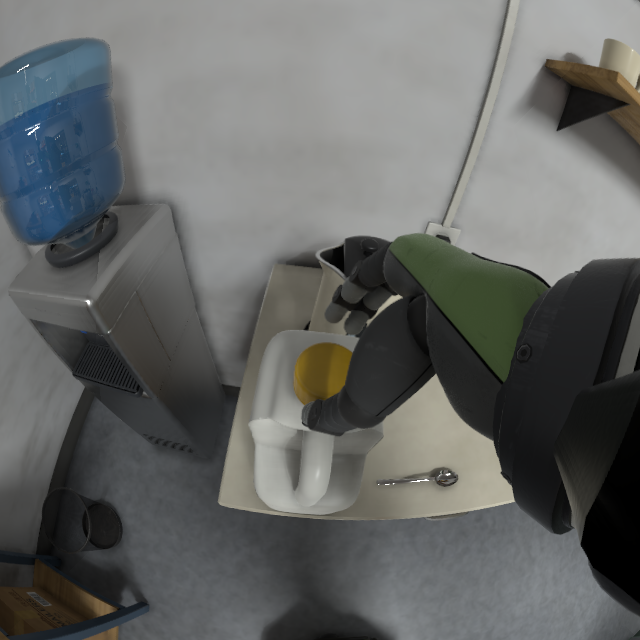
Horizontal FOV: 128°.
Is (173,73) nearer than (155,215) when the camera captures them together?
Yes

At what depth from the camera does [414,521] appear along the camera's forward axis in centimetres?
97.4

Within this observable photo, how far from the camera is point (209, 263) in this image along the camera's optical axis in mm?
709

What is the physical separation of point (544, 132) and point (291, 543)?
4.895 ft

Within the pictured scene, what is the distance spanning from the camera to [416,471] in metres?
0.393

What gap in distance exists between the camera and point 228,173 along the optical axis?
1.712ft

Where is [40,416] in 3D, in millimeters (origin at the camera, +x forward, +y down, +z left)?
(745, 411, 1189)

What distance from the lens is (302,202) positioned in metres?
0.571

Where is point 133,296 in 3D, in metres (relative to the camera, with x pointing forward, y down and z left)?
(0.474, -0.046, 0.364)

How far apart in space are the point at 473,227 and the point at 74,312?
0.830 m

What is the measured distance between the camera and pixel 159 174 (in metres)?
0.514

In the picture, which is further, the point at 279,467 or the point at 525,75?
the point at 525,75

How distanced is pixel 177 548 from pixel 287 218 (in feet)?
4.158

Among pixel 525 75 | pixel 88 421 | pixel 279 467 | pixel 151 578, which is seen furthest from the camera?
pixel 88 421

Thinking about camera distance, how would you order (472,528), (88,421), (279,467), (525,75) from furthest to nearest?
(88,421) > (472,528) > (525,75) > (279,467)

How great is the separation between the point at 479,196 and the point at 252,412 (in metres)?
0.604

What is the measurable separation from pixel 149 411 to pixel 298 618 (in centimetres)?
97.6

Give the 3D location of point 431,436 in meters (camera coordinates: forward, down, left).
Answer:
(0.435, 0.199, -0.190)

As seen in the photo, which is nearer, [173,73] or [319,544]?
[173,73]

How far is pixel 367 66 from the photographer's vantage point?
0.349 meters

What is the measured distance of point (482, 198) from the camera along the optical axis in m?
0.516

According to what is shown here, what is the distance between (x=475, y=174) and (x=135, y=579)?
1.749 m

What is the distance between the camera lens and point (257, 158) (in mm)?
498
